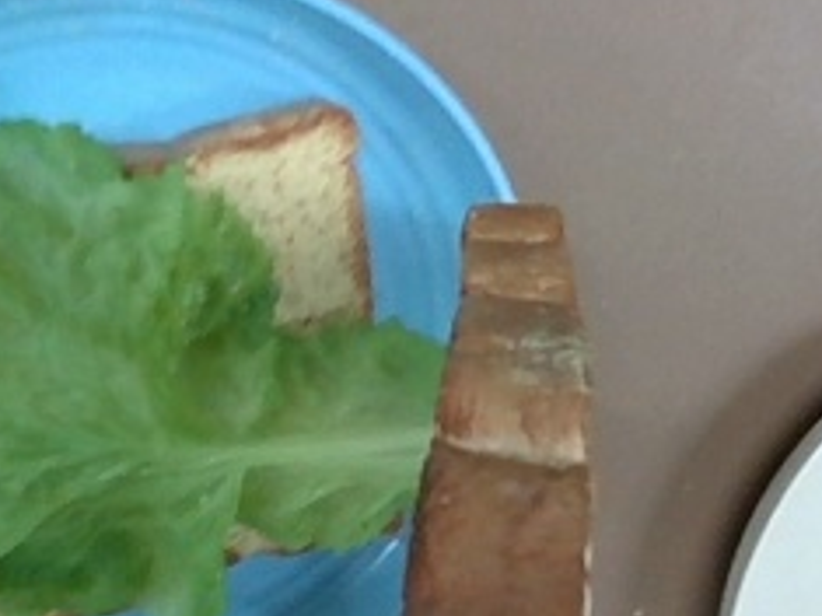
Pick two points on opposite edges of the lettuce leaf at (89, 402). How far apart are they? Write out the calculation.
Physical size ≈ 10.4 cm
Opposite edges: (79, 612), (103, 144)
Apparent size = √((103 − 79)² + (612 − 144)²) = 469 px
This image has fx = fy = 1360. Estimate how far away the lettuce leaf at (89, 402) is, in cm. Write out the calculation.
Depth = focal length × physical size ÷ apparent size = 1360 × 10.4 ÷ 469 = 30.2 cm
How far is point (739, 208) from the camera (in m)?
0.410
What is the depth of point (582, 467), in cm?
13.7
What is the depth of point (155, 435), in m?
0.294
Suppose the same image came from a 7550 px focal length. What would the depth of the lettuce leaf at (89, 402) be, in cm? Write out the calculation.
Depth = focal length × physical size ÷ apparent size = 7550 × 10.4 ÷ 469 = 167.4 cm
